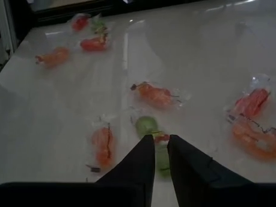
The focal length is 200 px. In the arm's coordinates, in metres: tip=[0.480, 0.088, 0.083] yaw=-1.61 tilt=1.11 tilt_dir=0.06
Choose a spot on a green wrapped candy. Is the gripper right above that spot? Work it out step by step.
Green wrapped candy: pixel (148, 127)
Where the gripper would land: (174, 194)
Error right in the picture ≈ -0.022 m
Error up in the picture ≈ 0.072 m
Picture right, in the arm's axes = (cos(yaw), sin(yaw)) = (cos(-1.61), sin(-1.61)) = (-0.039, -0.999)
Picture up, in the arm's axes = (-sin(yaw), cos(yaw)) = (0.999, -0.039)
Move = error right × picture right + error up × picture up = -0.022 × (-0.039, -0.999) + 0.072 × (0.999, -0.039) = (0.073, 0.019) m
Target = tip + move = (0.480, 0.088) + (0.073, 0.019) = (0.553, 0.107) m
Distance to move = √(0.073² + 0.019²) = 0.075 m
Lined up (within 0.02 m)? 0.075 ≥ 0.02, so no
